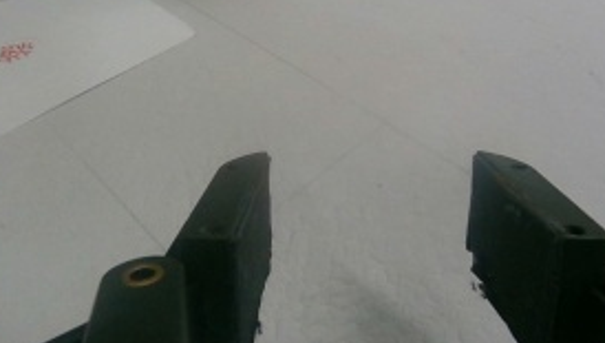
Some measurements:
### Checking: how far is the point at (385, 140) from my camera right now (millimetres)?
around 178 millimetres

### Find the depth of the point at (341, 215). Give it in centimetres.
around 15.6 centimetres

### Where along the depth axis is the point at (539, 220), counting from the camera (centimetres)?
around 7.2 centimetres

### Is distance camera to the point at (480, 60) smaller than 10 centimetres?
no

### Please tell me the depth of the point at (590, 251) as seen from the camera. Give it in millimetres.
around 67 millimetres

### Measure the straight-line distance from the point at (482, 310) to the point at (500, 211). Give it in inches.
around 2.3 inches

